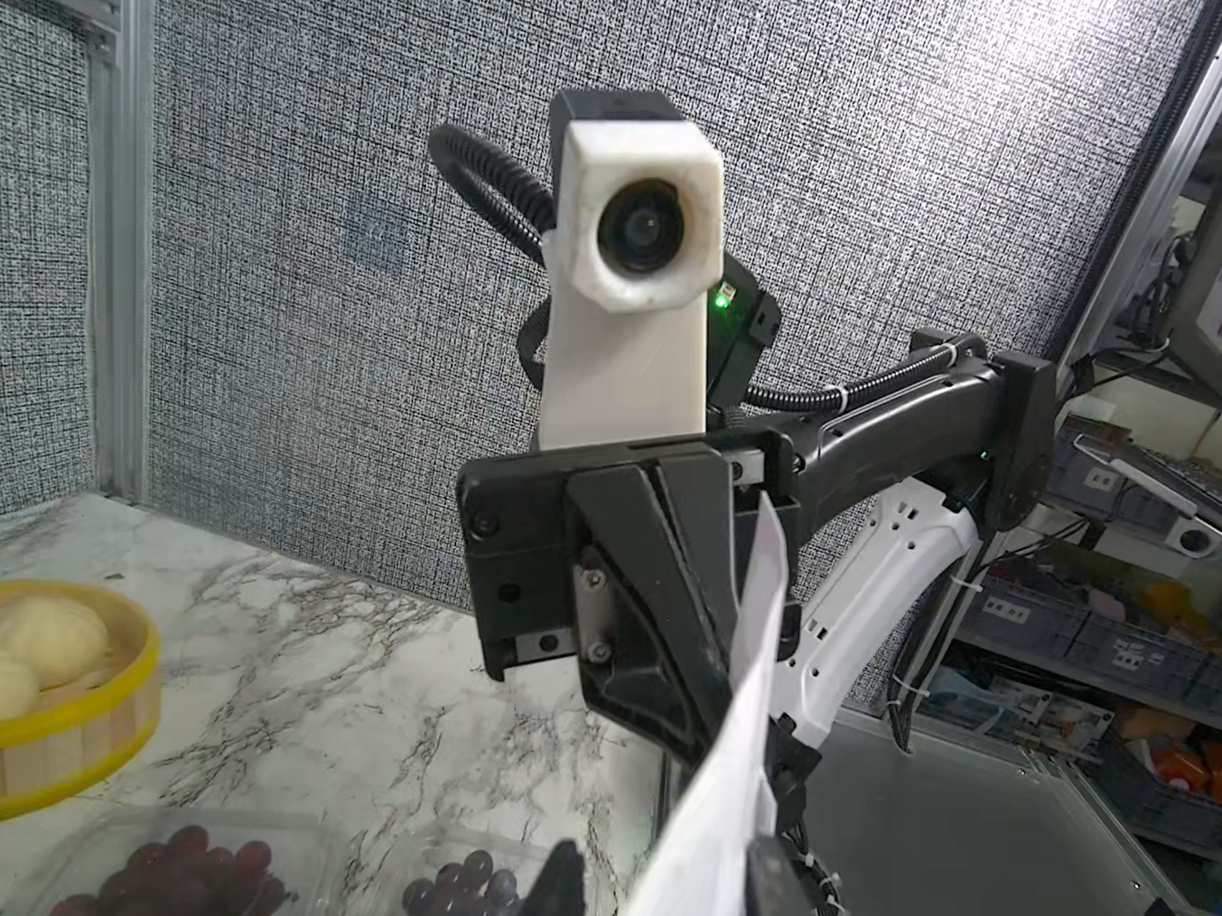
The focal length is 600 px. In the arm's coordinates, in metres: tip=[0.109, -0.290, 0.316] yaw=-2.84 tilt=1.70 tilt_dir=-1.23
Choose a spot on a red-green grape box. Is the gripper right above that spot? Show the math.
Red-green grape box: at (159, 909)
Where the gripper would land: (653, 865)
Error right in the image ≈ -0.174 m
Error up in the image ≈ 0.139 m, after correcting for the viewing angle (in raw pixels, the point is below the landing spot)
Image right, in the arm's axes = (cos(yaw), sin(yaw)) = (cos(-2.84), sin(-2.84)) = (-0.955, -0.297)
Image up, in the arm's axes = (-sin(yaw), cos(yaw)) = (0.297, -0.955)
Move = error right × image right + error up × image up = -0.174 × (-0.955, -0.297) + 0.139 × (0.297, -0.955) = (0.207, -0.081) m
Goal = tip + move = (0.109, -0.290) + (0.207, -0.081) = (0.316, -0.371) m
Length of the move = √(0.207² + (-0.081)²) = 0.222 m
Lined up (within 0.02 m)? 0.222 ≥ 0.02, so no
